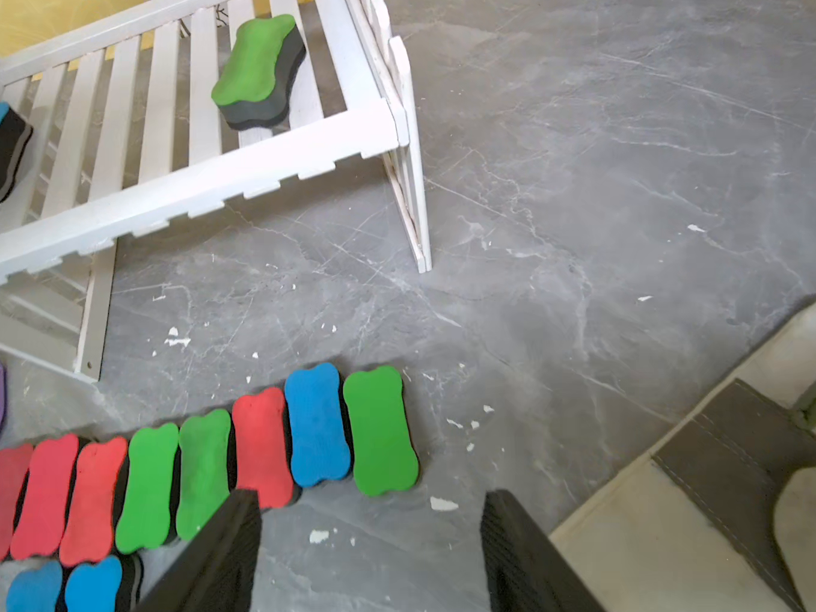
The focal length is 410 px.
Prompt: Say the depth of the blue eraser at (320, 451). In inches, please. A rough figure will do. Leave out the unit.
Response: 10

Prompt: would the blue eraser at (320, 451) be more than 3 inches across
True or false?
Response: false

